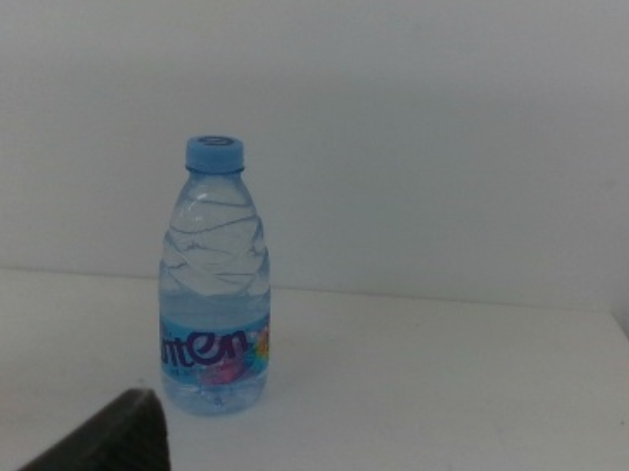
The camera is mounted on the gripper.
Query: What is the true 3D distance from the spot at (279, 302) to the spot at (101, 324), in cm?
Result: Close to 13.5 cm.
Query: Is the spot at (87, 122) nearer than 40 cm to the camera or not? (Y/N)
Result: N.
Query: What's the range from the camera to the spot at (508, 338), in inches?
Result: That's 23.3 in.
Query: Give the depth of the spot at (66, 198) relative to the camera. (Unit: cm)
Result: Its depth is about 65.7 cm.
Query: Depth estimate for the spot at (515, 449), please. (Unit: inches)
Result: 18.0 in or so.
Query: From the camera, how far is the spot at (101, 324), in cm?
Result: That's 57.9 cm.
